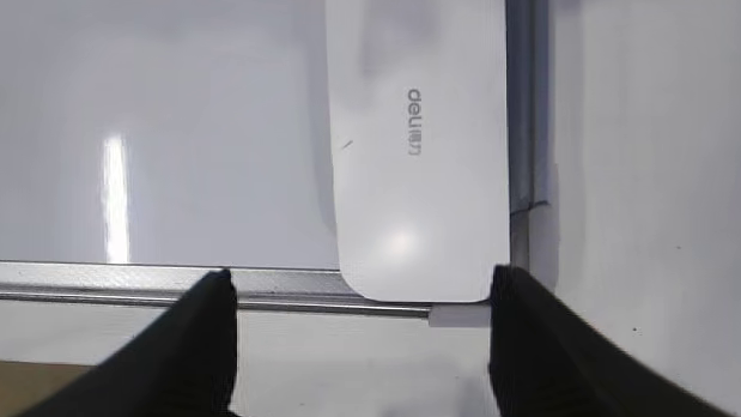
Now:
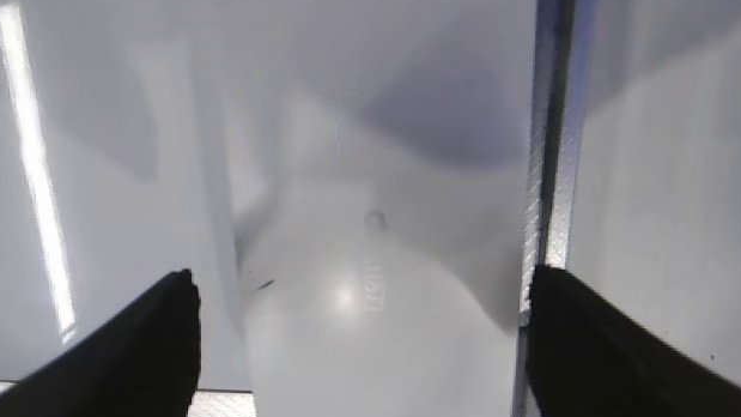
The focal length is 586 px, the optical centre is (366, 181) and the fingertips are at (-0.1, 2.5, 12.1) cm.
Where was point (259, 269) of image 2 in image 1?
[343, 133]
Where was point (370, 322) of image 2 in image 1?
[412, 164]
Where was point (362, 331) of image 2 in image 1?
[407, 171]
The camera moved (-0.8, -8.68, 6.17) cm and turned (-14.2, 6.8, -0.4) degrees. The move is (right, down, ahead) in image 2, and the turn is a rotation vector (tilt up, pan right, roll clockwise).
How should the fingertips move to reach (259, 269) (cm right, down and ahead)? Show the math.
In image 1: (343, 133)
Lens distortion: small
Corrected for the turn = (343, 133) rotated by (14.2, -6.8, 0.4) degrees = (270, -22)
Shift in y = -22 - 269 = -291 px
Pixels from centre = -22 - 181 = -203 px
Depth = (focal length * move down - pixels from centre * move ahead) / shift = (586 * (-8.68) - (-203) * 6.17) / (-291) = (-5086.48 - (-1252.51)) / (-291) = -3833.97 / (-291) = 13.2 cm
Right of the camera = (x - centre x) * depth / focal length = (259 - 366) * 13.2 / 586 = -2.4 cm
Down from the camera = (y - centre y) * depth / focal length = (269 - 181) * 13.2 / 586 = 2.0 cm
From the fingertips = (right, down, depth) - fingertips = (-2.4, 2.0, 13.2) - (-0.1, 2.5, 12.1) = (-2.3, -0.5, 1.1) cm
Between the fingers? maybe
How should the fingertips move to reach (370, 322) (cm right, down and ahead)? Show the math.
In image 1: (412, 164)
Lens distortion: small
Corrected for the turn = (412, 164) rotated by (14.2, -6.8, 0.4) degrees = (343, 15)
Shift in y = 15 - 322 = -307 px
Pixels from centre = 15 - 181 = -166 px
Depth = (focal length * move down - pixels from centre * move ahead) / shift = (586 * (-8.68) - (-166) * 6.17) / (-307) = (-5086.48 - (-1024.22)) / (-307) = -4062.26 / (-307) = 13.2 cm
Right of the camera = (x - centre x) * depth / focal length = (370 - 366) * 13.2 / 586 = 0.1 cm
Down from the camera = (y - centre y) * depth / focal length = (322 - 181) * 13.2 / 586 = 3.2 cm
From the fingertips = (right, down, depth) - fingertips = (0.1, 3.2, 13.2) - (-0.1, 2.5, 12.1) = (0.2, 0.7, 1.1) cm
Between the fingers? maybe
